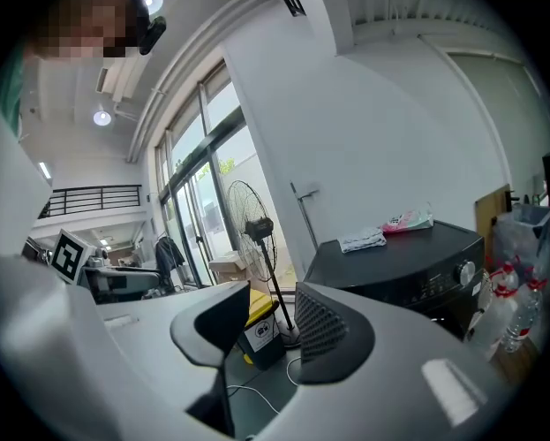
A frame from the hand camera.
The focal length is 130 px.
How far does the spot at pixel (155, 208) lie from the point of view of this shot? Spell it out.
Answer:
two hundred eighty-five centimetres
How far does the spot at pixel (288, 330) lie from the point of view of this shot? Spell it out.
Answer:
one hundred two centimetres
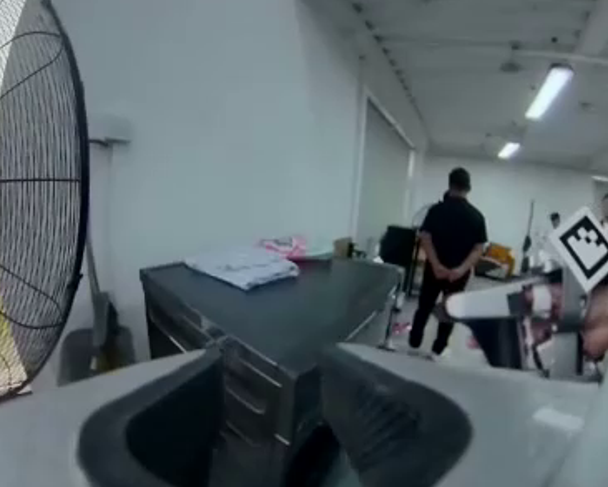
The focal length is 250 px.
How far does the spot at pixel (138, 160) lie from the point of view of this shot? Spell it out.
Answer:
sixty-eight centimetres
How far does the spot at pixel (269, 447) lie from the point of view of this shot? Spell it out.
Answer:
thirty-three centimetres
